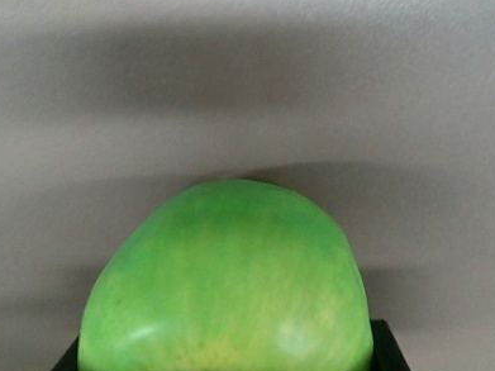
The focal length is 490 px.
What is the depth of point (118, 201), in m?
0.175
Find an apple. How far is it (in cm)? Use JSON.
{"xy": [225, 338], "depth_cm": 10.6}
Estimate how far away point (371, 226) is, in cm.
17.5
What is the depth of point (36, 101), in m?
0.166
